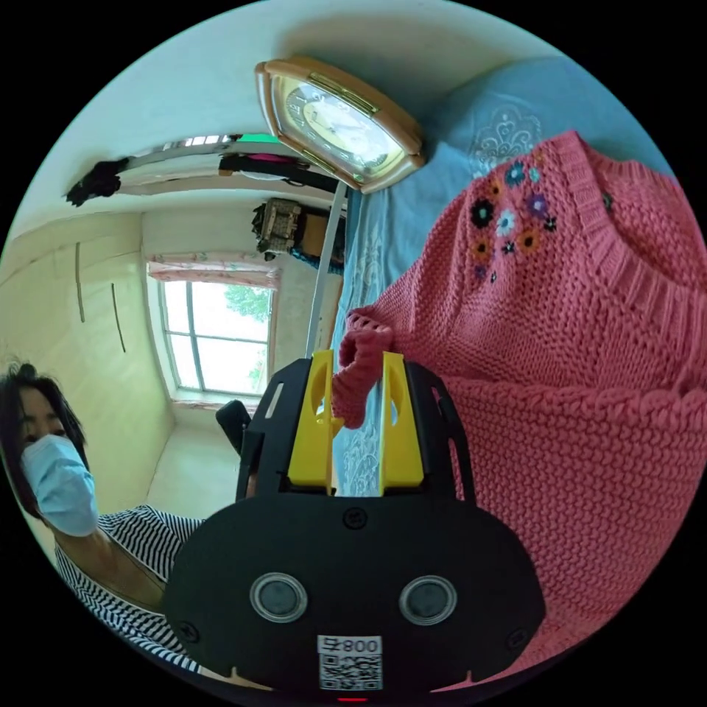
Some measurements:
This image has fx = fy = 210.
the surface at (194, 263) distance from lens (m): 2.33
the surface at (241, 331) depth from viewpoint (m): 3.39
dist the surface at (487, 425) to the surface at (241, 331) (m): 3.95
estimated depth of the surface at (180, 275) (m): 2.40
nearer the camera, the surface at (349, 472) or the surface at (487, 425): surface at (487, 425)
